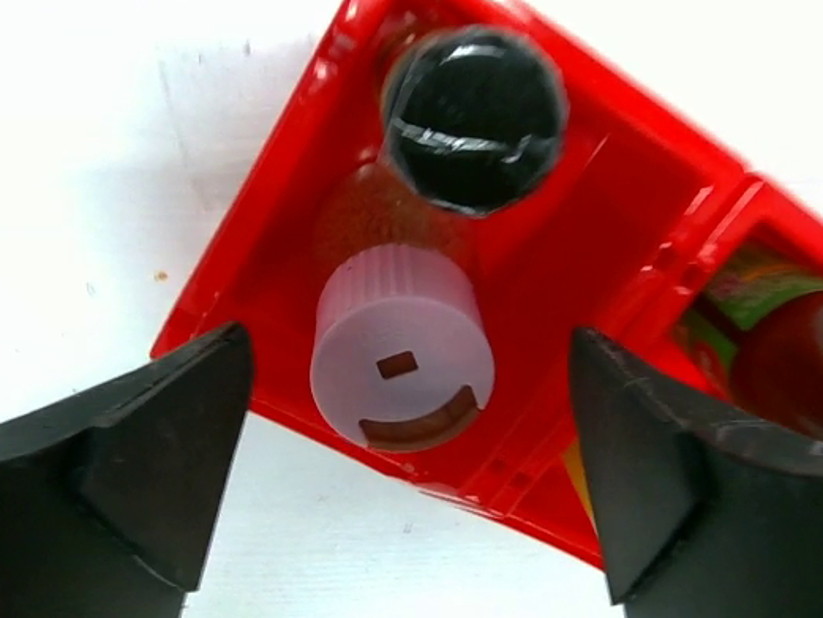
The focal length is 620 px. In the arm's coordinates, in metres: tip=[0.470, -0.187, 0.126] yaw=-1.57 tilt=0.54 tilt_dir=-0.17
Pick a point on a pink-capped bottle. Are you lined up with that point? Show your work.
Pink-capped bottle: at (394, 367)
Spot straight below the gripper: (406, 339)
Gap right in the picture ≈ -0.003 m
Gap up in the picture ≈ -0.007 m
Picture right, in the arm's axes = (cos(yaw), sin(yaw)) = (cos(-1.57), sin(-1.57)) = (0.001, -1.000)
Picture up, in the arm's axes = (-sin(yaw), cos(yaw)) = (1.000, 0.001)
Move = gap right × picture right + gap up × picture up = -0.003 × (0.001, -1.000) + (-0.007) × (1.000, 0.001) = (-0.007, 0.003) m
New position = tip + move = (0.470, -0.187) + (-0.007, 0.003) = (0.463, -0.184) m
Length of the move = √((-0.007)² + 0.003²) = 0.008 m
Lined up (within 0.02 m)? 0.008 < 0.02, so yes
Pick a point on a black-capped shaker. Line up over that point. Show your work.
Black-capped shaker: at (471, 119)
Spot straight below the gripper: (406, 339)
Gap right in the picture ≈ 0.014 m
Gap up in the picture ≈ 0.052 m
Picture right, in the arm's axes = (cos(yaw), sin(yaw)) = (cos(-1.57), sin(-1.57)) = (0.001, -1.000)
Picture up, in the arm's axes = (-sin(yaw), cos(yaw)) = (1.000, 0.001)
Move = gap right × picture right + gap up × picture up = 0.014 × (0.001, -1.000) + 0.052 × (1.000, 0.001) = (0.052, -0.014) m
New position = tip + move = (0.470, -0.187) + (0.052, -0.014) = (0.522, -0.201) m
Length of the move = √(0.052² + (-0.014)²) = 0.054 m
Lined up before moving (within 0.02 m)? 0.054 ≥ 0.02, so no
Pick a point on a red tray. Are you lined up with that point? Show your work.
Red tray: at (631, 217)
Spot straight below the gripper: (406, 339)
Gap right in the picture ≈ 0.077 m
Gap up in the picture ≈ 0.014 m
Picture right, in the arm's axes = (cos(yaw), sin(yaw)) = (cos(-1.57), sin(-1.57)) = (0.001, -1.000)
Picture up, in the arm's axes = (-sin(yaw), cos(yaw)) = (1.000, 0.001)
Move = gap right × picture right + gap up × picture up = 0.077 × (0.001, -1.000) + 0.014 × (1.000, 0.001) = (0.014, -0.077) m
New position = tip + move = (0.470, -0.187) + (0.014, -0.077) = (0.484, -0.264) m
Length of the move = √(0.014² + (-0.077)²) = 0.078 m
Lined up (within 0.02 m)? 0.078 ≥ 0.02, so no
